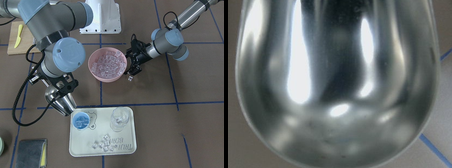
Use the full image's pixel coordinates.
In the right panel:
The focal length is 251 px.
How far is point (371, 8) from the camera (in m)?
0.151
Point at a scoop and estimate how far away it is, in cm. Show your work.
Location: (338, 68)
Opposite edges: (241, 106), (432, 106)
Apparent size = 432 − 241 = 191 px
Real size ≈ 11.0 cm
Depth = focal length × real size ÷ apparent size = 251 × 11.0 ÷ 191 = 14.5 cm
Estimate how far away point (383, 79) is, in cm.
14.6
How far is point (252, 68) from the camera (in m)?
0.140
